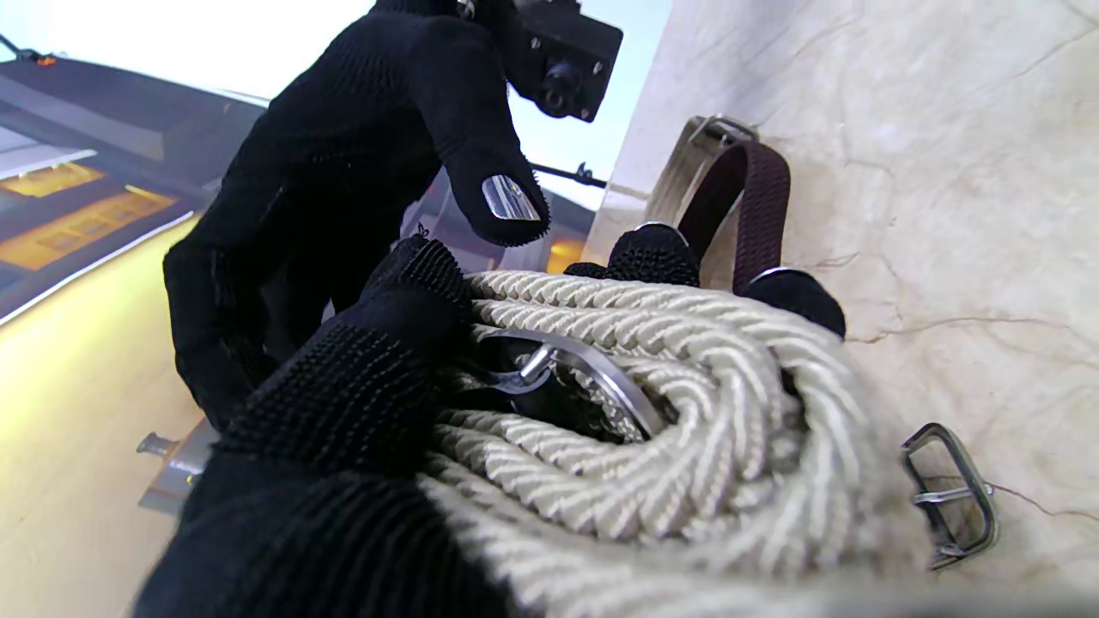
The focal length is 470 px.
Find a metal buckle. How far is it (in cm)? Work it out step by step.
Location: (951, 552)
Endpoints: (935, 423), (968, 556)
Apparent size = √((968 − 935)² + (556 − 423)²) = 137 px
True size ≈ 4.3 cm
Distance from the camera = focal length × true size / apparent size = 470 × 4.3 / 137 = 14.8 cm
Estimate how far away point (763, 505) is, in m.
0.059
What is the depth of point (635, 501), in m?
0.061
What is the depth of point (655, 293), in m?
0.083
